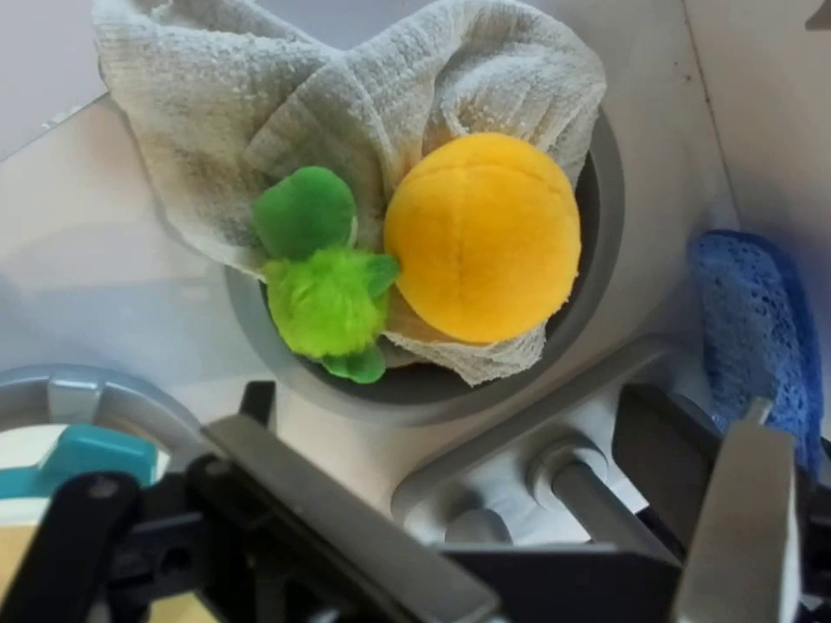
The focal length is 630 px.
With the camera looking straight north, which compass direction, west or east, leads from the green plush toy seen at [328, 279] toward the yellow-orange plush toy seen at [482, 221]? east
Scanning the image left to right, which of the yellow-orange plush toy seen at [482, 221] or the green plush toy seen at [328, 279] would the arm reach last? the yellow-orange plush toy
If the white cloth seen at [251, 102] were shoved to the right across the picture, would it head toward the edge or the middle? the middle
